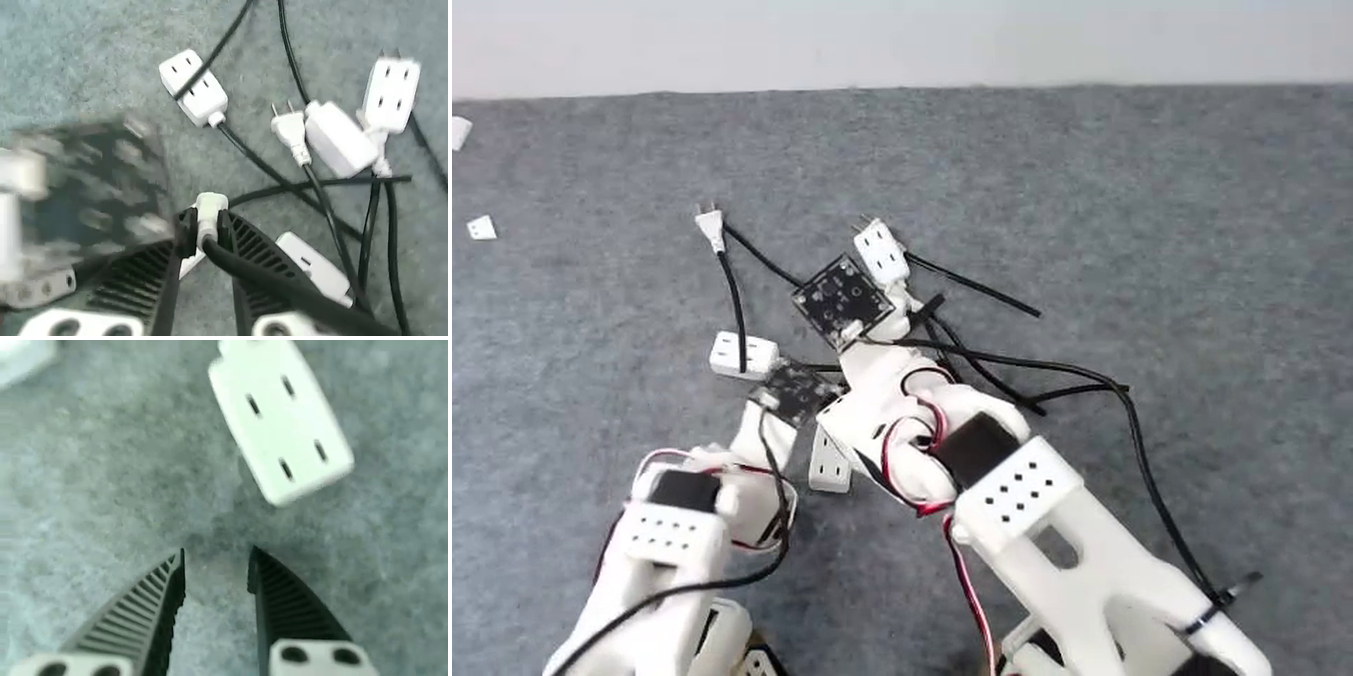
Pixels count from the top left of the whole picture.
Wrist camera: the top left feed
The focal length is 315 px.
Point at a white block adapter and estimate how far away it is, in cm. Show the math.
Position in the image: (339, 140)
Endpoints: (308, 107), (364, 168)
Apparent size = sqrt((364 - 308)^2 + (168 - 107)^2) = 83 px
True size: about 5.5 cm
Depth = focal length * true size / apparent size = 315 * 5.5 / 83 = 20.9 cm
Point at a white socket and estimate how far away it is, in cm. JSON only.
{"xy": [193, 87], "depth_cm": 21.4}
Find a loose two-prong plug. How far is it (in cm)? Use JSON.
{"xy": [288, 130], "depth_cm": 22.0}
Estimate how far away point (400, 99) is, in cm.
21.9
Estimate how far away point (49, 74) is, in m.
0.24
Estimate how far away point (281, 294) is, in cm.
8.4
